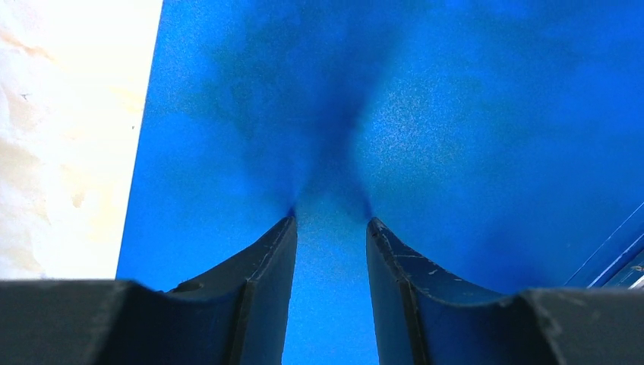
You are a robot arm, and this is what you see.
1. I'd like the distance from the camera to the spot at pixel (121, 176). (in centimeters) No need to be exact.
13 centimeters
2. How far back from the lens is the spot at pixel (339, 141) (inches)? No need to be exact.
5 inches
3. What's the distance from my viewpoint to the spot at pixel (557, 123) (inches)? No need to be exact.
5 inches
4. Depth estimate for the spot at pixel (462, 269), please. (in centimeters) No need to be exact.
17 centimeters
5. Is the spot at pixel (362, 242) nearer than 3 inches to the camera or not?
no
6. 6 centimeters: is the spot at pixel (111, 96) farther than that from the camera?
yes
